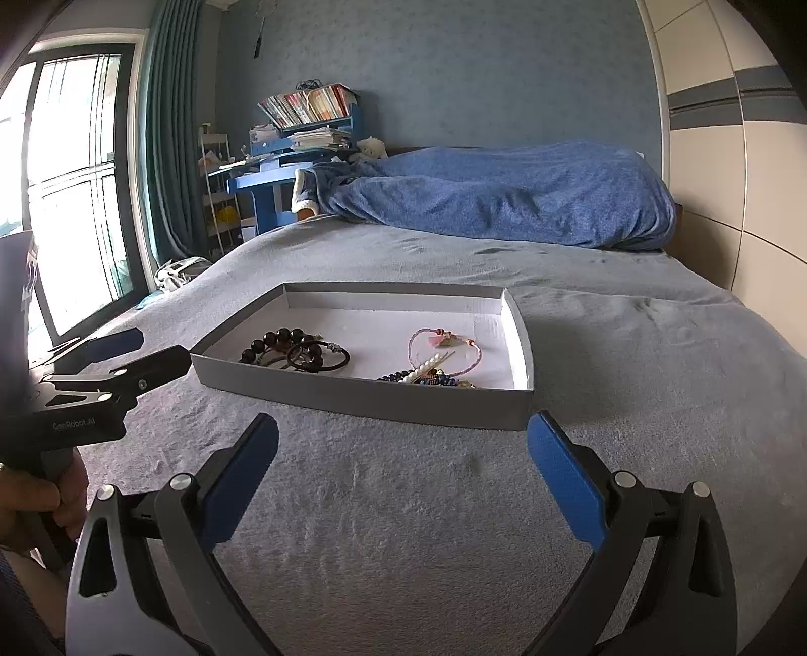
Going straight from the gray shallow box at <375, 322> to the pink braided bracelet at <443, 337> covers 0.09 m.
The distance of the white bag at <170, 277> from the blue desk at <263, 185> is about 0.76 m.
